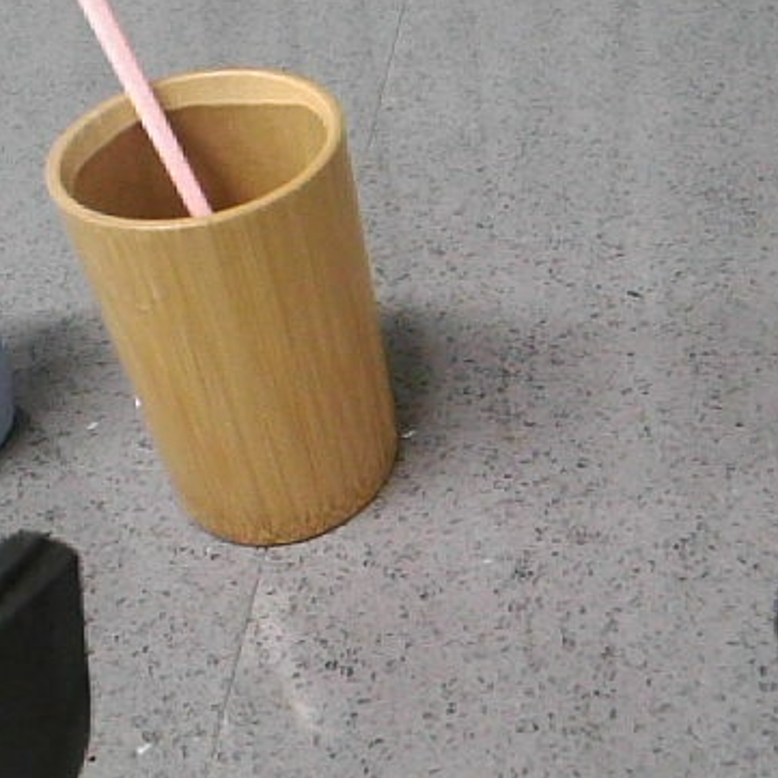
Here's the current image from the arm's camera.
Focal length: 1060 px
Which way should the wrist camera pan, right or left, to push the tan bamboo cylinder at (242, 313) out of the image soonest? right
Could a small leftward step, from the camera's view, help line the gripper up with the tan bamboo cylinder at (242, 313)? yes
